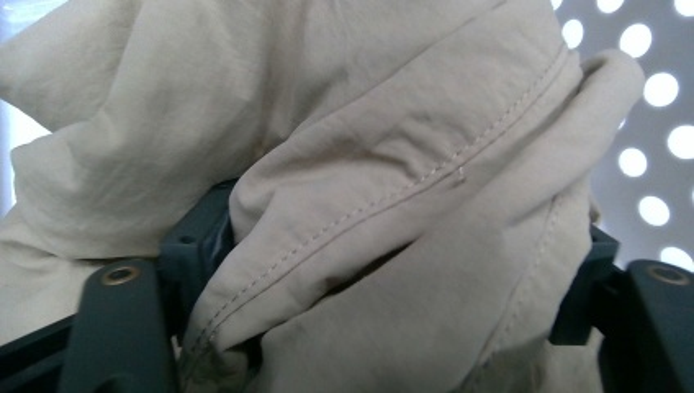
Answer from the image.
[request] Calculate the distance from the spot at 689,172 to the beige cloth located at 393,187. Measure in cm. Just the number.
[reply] 13.7
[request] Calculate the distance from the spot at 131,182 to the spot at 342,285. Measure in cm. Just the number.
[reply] 6.1
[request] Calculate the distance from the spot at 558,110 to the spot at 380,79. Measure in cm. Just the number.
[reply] 3.7
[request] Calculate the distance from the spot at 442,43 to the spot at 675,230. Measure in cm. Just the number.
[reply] 12.4
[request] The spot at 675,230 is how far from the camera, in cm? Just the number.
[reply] 12.8
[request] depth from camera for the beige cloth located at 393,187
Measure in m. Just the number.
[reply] 0.070
